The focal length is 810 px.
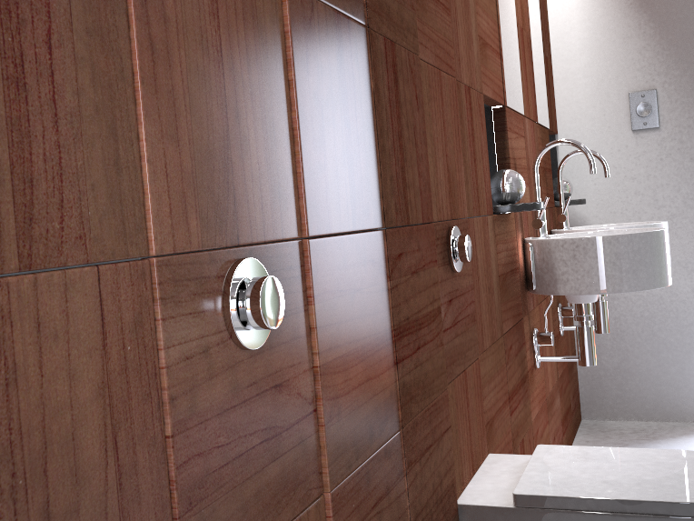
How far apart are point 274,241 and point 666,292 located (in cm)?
56

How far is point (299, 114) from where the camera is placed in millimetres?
995

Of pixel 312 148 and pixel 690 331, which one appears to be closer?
pixel 312 148

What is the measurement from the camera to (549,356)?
3.92 ft

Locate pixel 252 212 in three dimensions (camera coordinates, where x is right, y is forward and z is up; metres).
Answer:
(-0.10, 0.88, 0.05)

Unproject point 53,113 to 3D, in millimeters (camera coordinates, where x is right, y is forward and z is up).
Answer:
(-223, 600, 112)

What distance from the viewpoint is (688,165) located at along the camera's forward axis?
3.63 feet

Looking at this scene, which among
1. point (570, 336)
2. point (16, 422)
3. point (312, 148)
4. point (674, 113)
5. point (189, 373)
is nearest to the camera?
point (16, 422)

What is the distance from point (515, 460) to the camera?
48.2 inches

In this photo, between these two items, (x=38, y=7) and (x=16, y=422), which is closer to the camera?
(x=16, y=422)

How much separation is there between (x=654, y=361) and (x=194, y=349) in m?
0.69

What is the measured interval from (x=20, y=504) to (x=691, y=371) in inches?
35.5

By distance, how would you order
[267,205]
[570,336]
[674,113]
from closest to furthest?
[267,205]
[674,113]
[570,336]

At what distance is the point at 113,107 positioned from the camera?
0.67 metres

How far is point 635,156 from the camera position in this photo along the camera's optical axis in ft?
3.71

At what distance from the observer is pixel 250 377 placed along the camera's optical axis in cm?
85

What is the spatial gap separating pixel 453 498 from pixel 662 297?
436 mm

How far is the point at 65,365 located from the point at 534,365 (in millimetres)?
778

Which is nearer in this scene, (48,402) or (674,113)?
(48,402)

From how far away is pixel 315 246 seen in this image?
1.02m

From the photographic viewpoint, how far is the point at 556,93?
45.7 inches

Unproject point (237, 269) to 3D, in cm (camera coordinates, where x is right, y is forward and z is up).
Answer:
(-11, 82, -1)

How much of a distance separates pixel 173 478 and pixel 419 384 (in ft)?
2.01
